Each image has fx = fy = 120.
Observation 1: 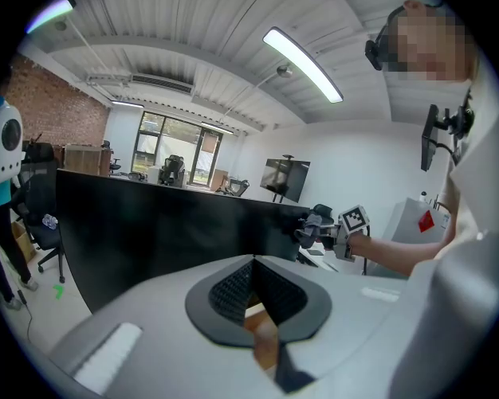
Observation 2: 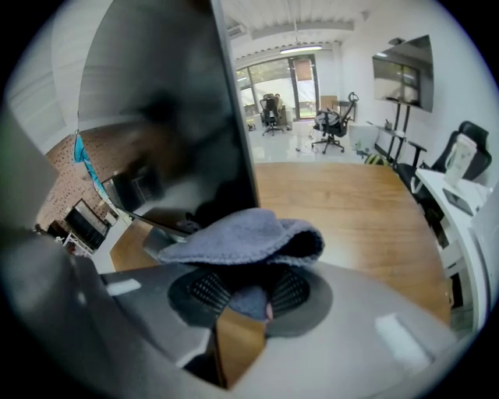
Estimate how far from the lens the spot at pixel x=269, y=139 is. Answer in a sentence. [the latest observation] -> I'd estimate 2.94 metres.
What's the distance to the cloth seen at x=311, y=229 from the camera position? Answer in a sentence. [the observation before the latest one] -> The cloth seen at x=311, y=229 sits about 0.36 metres away.
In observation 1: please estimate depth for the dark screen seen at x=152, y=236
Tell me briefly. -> 0.15 metres or so.
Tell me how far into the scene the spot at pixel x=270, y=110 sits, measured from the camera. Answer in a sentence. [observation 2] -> The spot at pixel x=270, y=110 sits about 2.72 metres away.
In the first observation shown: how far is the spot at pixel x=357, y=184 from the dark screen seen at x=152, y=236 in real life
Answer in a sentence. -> They're about 2.28 metres apart.
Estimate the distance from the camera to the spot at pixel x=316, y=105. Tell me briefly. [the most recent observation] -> Depth: 3.37 metres.
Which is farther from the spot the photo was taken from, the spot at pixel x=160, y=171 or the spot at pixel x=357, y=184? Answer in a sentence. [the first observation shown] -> The spot at pixel x=160, y=171 is farther.
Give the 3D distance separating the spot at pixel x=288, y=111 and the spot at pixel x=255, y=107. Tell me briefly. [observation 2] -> roughly 1.81 metres
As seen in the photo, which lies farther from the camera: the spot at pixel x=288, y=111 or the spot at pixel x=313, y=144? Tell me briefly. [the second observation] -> Farther: the spot at pixel x=288, y=111
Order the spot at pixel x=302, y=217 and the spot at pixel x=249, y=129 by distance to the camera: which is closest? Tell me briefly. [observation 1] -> The spot at pixel x=302, y=217, by the look of it.
